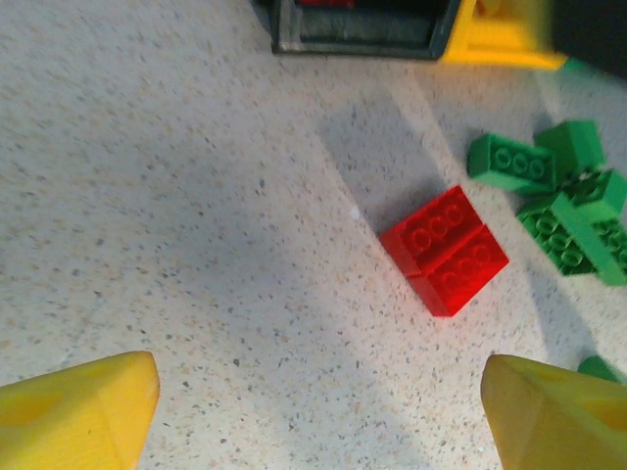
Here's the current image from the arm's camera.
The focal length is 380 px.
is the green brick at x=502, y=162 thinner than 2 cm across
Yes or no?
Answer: No
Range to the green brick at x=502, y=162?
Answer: About 28.1 cm
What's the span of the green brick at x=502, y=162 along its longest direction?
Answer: About 7.0 cm
